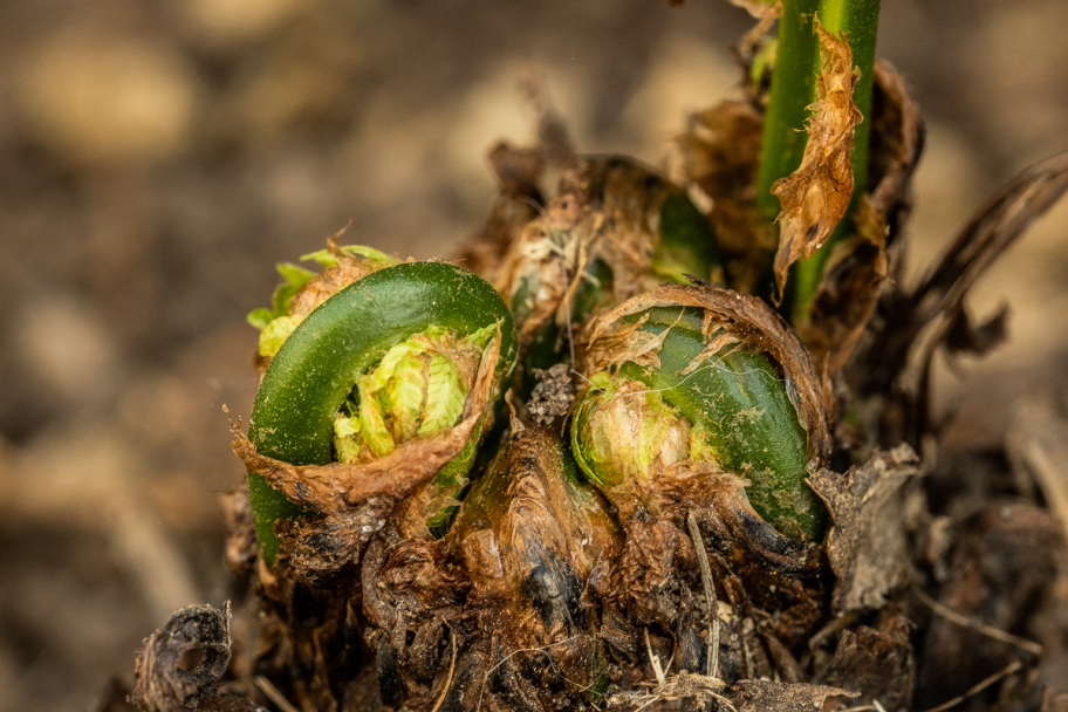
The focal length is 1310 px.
(1) Measure the straight-line distance from the green stem at (351, 356) to the dead leaf fragment at (821, 162). [inches]
Solution: 2 in
(2) Let me know the depth of the green stem at (351, 356). [inches]
Solution: 5 in
(3) Quick one: depth of the dead leaf fragment at (821, 162) in inches?
Solution: 5 in
